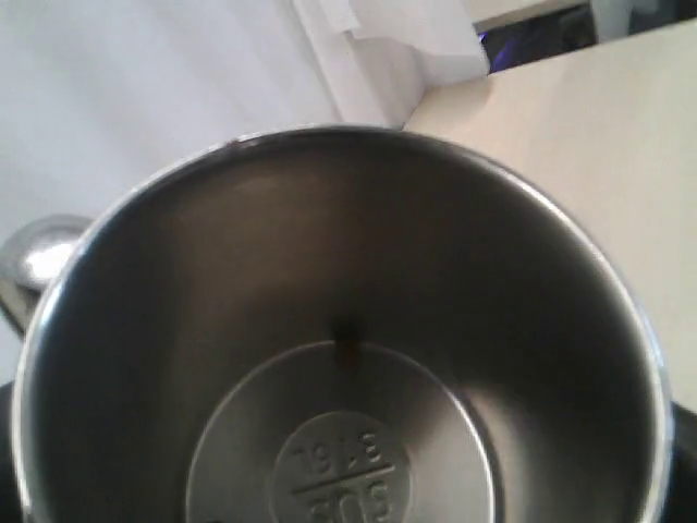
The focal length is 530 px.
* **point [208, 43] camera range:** 56.4 centimetres
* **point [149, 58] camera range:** 51.0 centimetres
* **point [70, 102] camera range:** 45.0 centimetres
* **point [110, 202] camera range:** 47.6 centimetres
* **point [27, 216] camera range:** 42.3 centimetres
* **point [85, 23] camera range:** 46.4 centimetres
